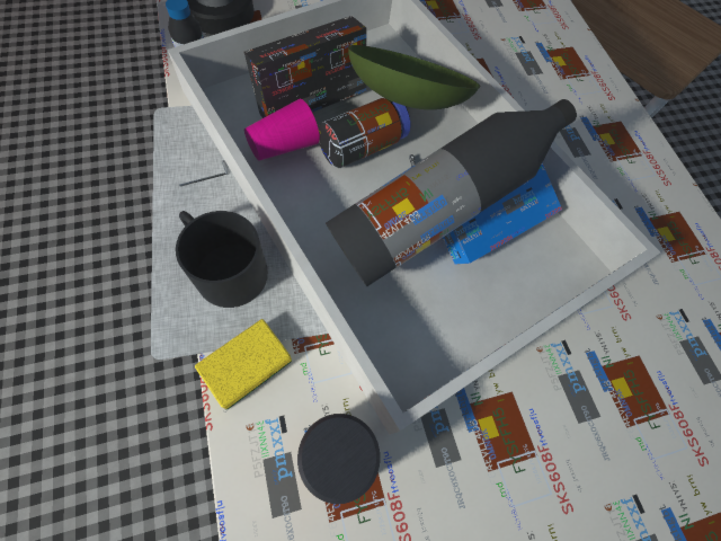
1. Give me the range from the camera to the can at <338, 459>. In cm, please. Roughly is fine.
37 centimetres.
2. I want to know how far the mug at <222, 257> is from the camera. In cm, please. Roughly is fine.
55 centimetres.
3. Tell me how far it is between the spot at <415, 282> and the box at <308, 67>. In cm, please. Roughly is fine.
34 centimetres.
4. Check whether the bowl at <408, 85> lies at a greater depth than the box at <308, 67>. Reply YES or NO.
NO.
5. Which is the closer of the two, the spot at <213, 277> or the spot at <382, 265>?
The spot at <382, 265>.
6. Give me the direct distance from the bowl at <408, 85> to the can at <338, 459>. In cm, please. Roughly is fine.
43 centimetres.
